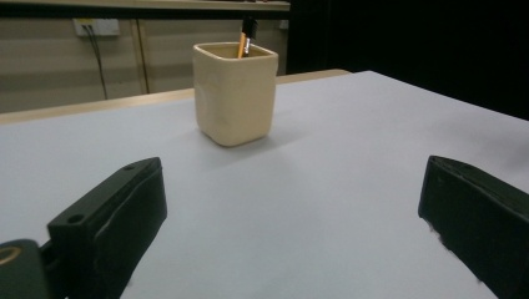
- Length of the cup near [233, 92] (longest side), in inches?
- 5.4 inches
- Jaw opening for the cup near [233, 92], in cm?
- 9.8 centimeters
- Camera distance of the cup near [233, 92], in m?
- 0.295 meters
